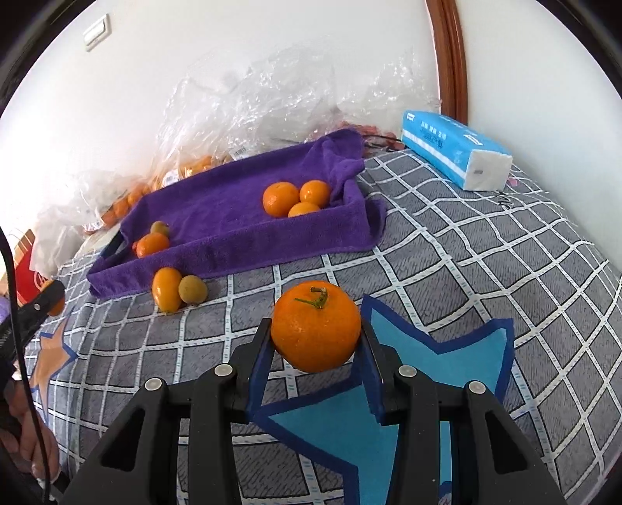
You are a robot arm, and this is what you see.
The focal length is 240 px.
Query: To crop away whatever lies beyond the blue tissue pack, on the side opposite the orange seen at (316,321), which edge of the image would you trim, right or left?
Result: right
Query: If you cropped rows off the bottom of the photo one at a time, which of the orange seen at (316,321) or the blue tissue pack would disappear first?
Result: the orange
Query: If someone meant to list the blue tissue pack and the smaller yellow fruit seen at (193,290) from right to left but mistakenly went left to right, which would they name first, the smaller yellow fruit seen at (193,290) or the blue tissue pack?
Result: the smaller yellow fruit
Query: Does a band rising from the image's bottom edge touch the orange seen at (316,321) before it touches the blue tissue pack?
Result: yes
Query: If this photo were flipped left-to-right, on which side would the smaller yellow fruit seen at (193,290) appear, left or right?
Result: right
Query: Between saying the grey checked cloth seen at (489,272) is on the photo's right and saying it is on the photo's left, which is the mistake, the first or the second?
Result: the second
